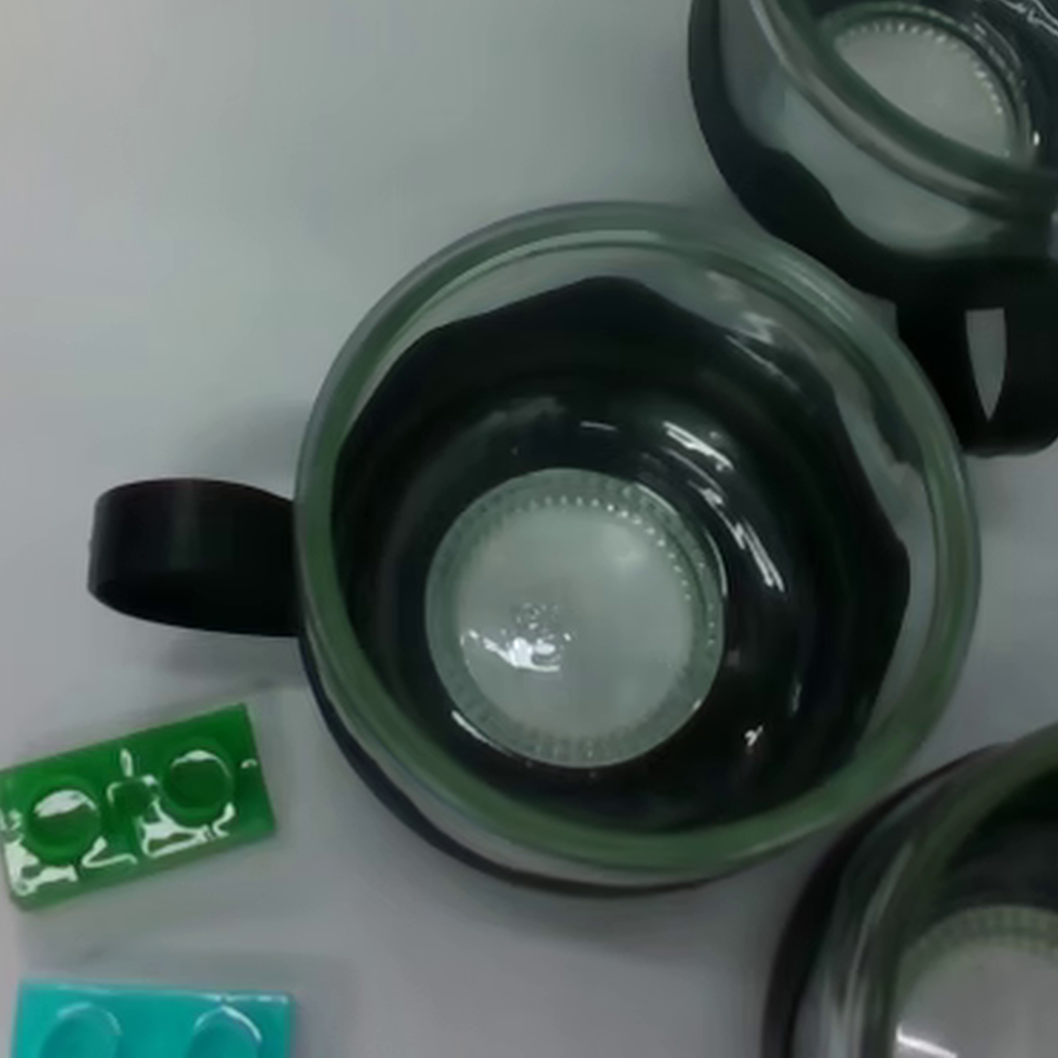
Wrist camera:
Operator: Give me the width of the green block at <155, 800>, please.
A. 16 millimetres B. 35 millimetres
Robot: A. 16 millimetres
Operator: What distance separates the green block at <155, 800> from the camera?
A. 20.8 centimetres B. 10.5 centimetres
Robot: A. 20.8 centimetres
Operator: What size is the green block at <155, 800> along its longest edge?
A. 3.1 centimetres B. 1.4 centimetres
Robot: A. 3.1 centimetres
